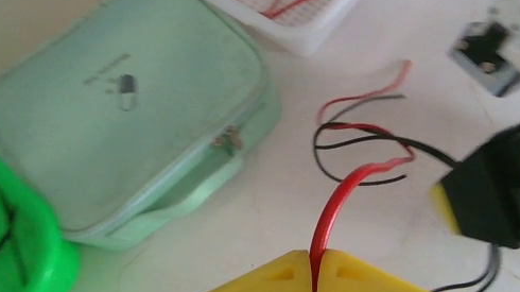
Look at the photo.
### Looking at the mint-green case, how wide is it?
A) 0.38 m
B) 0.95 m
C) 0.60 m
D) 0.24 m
D) 0.24 m

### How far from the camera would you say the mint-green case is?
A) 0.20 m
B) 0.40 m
B) 0.40 m

